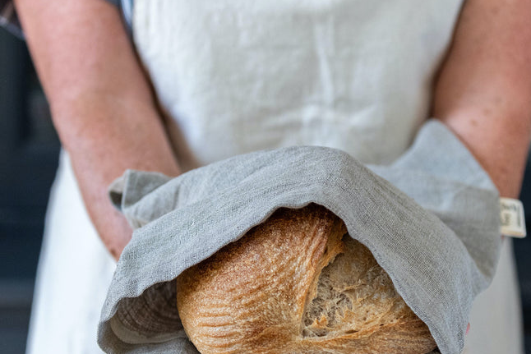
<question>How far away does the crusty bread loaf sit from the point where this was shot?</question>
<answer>about 0.684 m</answer>
